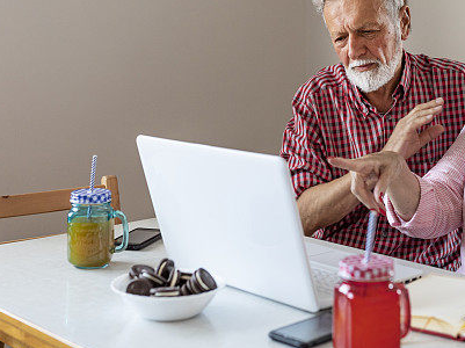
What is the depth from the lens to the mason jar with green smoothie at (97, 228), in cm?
161.7
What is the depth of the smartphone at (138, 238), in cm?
185.0
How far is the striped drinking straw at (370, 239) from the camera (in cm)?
122.3
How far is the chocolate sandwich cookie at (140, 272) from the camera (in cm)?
140.8
